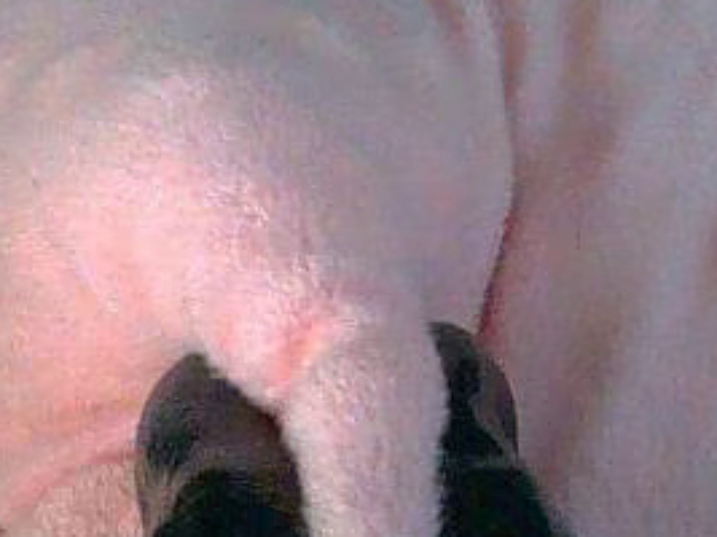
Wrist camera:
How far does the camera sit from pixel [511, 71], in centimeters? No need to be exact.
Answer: 14
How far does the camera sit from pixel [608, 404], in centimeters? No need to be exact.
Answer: 11
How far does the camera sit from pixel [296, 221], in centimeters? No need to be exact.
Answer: 8
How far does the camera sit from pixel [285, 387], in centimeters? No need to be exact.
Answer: 7
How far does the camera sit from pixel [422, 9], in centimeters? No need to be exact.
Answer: 14
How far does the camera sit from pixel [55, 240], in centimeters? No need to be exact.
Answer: 11
